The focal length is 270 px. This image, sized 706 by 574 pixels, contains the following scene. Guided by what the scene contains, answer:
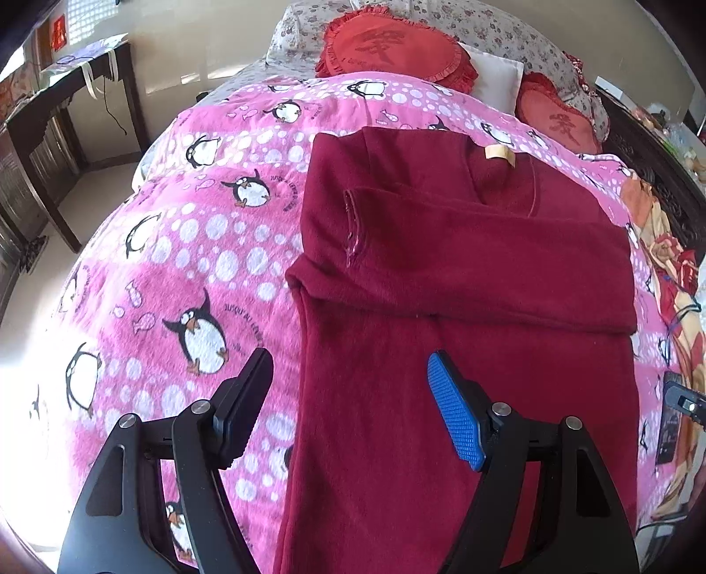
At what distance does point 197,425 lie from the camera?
0.206 ft

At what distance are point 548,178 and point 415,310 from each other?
0.831 feet

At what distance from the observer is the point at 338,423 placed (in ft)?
0.484

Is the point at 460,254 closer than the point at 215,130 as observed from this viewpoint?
Yes

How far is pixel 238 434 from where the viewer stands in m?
0.072

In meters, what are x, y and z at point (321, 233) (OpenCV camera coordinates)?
(-0.020, -0.039, 0.192)

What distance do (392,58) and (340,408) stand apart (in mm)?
731

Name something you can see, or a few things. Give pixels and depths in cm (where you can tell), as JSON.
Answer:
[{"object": "dark desk", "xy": [44, 105]}, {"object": "pink penguin blanket", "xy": [184, 265], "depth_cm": 18.2}, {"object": "white pillow", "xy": [493, 76], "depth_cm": 52.4}, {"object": "tan label", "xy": [497, 153], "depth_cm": 23.7}]

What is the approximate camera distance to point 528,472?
0.130 metres

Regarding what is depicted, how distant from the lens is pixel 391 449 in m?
0.143

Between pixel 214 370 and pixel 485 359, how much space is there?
0.189m

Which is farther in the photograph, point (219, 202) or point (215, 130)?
point (215, 130)

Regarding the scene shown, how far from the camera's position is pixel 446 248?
20.5 centimetres

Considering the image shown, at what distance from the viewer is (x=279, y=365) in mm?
167

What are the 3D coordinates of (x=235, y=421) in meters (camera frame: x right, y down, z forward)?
(-0.035, 0.041, 0.071)

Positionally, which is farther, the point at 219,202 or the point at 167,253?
the point at 219,202

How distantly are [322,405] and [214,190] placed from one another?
0.666ft

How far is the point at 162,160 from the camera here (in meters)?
0.279
